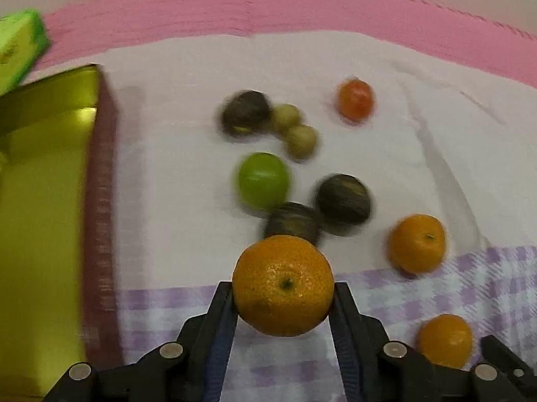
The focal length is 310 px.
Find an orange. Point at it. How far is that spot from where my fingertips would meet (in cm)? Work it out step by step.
Where the fingertips would meet: at (282, 293), depth ~ 13.1 cm
Orange: at (281, 279), depth ~ 10.8 cm
Ahead = object depth - fingertip depth = 10.8 - 13.1 = -2.3 cm
Right of the fingertips ~ -0.1 cm
Down from the fingertips ~ -1.1 cm
Straight-line distance = sqrt(ahead**2 + right**2 + down**2) = sqrt((-2.3)**2 + (-0.1)**2 + (-1.1)**2) = 2.6 cm
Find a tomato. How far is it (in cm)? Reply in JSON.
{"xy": [354, 96], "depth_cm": 23.2}
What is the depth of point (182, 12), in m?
0.301
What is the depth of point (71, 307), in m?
0.164
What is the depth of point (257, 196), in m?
0.188
